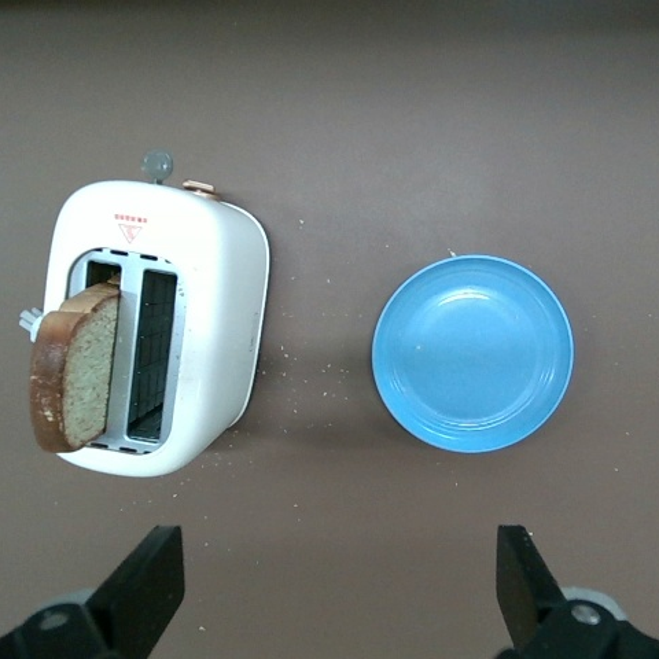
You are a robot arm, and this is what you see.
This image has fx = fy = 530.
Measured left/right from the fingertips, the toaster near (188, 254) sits one hundred twenty-three millimetres to the left.
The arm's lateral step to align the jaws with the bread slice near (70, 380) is one hundred eighty-two millimetres to the left.
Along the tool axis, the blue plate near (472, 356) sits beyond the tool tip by three hundred eighty-one millimetres.
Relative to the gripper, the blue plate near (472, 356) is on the right.
